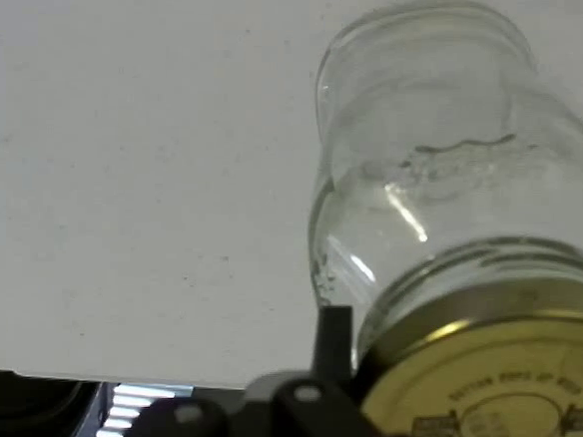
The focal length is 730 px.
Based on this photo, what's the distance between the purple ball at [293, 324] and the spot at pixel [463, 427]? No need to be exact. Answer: I can't find the purple ball in this picture.
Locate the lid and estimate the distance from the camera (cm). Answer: [512, 432], 15 cm
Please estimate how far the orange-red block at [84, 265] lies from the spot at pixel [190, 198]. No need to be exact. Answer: I can't spot any orange-red block.
